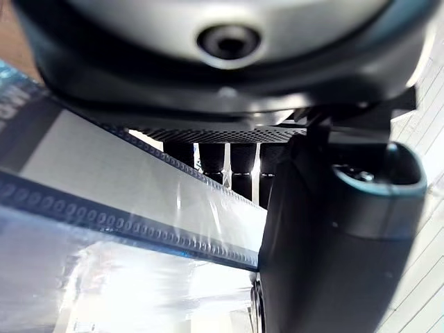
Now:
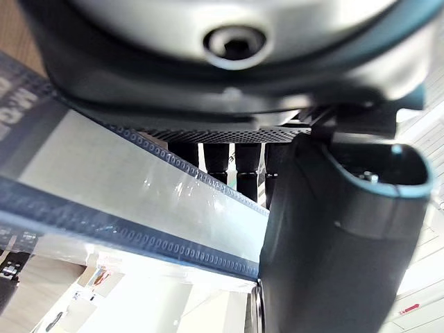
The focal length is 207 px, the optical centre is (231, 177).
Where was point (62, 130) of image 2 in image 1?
moved
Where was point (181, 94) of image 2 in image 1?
moved
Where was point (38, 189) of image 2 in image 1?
moved
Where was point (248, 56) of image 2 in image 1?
moved
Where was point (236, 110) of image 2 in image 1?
moved
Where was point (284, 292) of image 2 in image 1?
on the gripper
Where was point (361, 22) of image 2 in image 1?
moved
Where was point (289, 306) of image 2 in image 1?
on the gripper
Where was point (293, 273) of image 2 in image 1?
on the gripper
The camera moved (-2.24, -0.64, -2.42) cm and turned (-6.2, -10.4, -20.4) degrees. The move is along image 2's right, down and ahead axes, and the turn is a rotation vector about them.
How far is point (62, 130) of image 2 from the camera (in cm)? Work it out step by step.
In image 1: it moved, so can't triangulate
Depth: about 6.0 cm
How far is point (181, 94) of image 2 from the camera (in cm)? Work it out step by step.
In image 1: it moved, so can't triangulate
Depth: about 4.9 cm
